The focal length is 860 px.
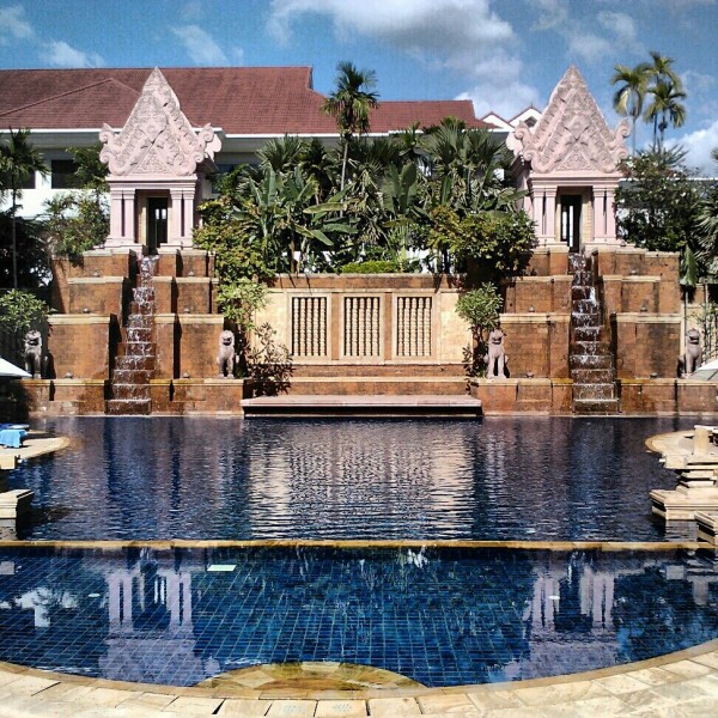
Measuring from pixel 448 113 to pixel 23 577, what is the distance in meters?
37.4

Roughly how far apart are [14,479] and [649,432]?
42.9 ft

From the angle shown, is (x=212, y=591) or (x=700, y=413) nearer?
(x=212, y=591)

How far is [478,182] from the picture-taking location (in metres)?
30.6

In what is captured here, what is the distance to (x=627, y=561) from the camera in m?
8.04

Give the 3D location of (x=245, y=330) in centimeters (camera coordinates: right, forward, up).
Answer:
(-345, 2633, 86)

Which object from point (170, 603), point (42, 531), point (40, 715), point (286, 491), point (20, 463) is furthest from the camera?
point (20, 463)

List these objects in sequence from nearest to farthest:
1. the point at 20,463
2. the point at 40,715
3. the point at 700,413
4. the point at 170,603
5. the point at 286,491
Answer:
the point at 40,715
the point at 170,603
the point at 286,491
the point at 20,463
the point at 700,413

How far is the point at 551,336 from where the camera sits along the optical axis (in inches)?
952

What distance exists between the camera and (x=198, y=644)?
591cm

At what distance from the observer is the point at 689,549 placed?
8.43 m

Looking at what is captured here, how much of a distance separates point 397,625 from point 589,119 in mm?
26272

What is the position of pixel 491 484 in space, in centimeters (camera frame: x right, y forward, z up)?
(187, 1222, -177)

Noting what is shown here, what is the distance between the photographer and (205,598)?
691 centimetres

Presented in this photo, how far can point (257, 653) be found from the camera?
5746 millimetres

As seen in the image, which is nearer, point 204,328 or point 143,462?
point 143,462

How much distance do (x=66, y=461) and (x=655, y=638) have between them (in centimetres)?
1099

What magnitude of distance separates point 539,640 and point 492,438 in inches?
480

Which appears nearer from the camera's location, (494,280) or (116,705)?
(116,705)

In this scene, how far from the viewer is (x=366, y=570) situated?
7.81 metres

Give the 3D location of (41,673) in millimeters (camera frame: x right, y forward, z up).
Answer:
(-1878, 5105, -1857)

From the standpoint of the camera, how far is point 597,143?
29578 millimetres

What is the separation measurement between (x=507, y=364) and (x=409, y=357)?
324 cm
